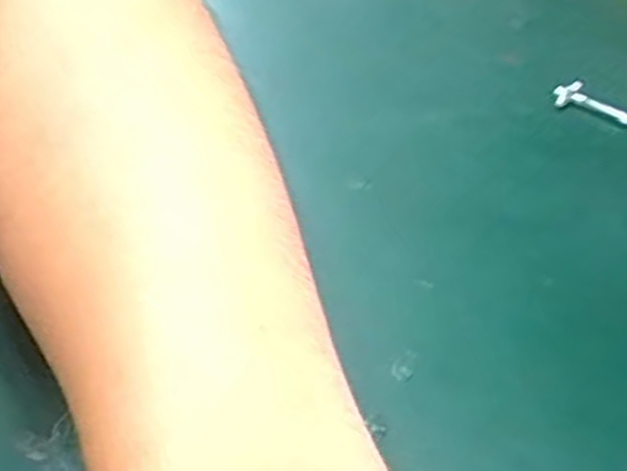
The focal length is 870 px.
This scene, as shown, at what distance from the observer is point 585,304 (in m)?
0.26

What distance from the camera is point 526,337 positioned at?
248 mm

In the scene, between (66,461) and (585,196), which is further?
(585,196)

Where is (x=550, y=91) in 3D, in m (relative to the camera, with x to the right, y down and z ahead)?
(0.095, -0.058, 0.349)

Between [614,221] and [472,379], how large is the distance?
0.09 metres

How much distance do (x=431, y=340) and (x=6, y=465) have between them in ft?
0.39

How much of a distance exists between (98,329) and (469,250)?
139mm

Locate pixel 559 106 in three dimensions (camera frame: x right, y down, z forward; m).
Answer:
(0.097, -0.051, 0.344)

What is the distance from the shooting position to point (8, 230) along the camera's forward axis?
211mm

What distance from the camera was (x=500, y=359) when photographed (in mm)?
243

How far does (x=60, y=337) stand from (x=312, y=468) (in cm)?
6.7

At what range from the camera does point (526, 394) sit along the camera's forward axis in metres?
0.24

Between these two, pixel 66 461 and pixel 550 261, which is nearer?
pixel 66 461

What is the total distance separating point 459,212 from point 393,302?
4.8 centimetres

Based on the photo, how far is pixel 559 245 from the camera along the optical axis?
11.06 inches

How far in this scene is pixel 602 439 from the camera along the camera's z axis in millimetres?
230

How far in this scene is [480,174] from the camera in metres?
0.31

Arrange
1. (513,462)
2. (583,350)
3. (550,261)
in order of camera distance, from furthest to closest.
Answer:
1. (550,261)
2. (583,350)
3. (513,462)

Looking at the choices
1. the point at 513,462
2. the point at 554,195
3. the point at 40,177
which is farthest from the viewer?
the point at 554,195

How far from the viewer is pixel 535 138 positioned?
12.58 inches

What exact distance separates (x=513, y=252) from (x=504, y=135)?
0.07 m

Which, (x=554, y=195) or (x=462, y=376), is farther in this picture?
(x=554, y=195)

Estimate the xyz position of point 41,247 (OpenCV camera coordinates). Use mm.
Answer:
(-62, 3, 196)
